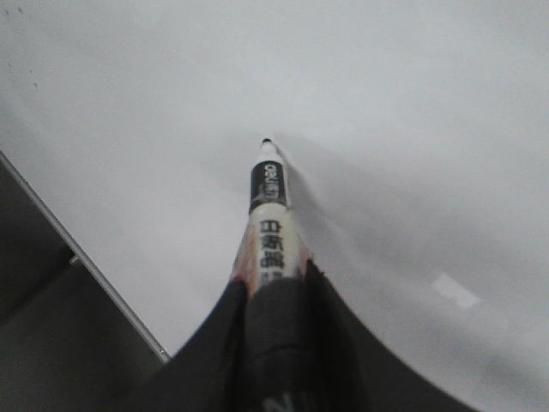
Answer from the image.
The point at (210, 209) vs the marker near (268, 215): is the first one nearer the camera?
No.
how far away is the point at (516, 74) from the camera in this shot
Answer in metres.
0.126 metres or so.
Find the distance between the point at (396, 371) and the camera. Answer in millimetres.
About 70 millimetres from the camera.
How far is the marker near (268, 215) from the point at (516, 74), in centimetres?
Just about 8.5 centimetres.
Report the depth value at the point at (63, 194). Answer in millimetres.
Looks like 430 millimetres.
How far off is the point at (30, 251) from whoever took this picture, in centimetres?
111.4 centimetres.
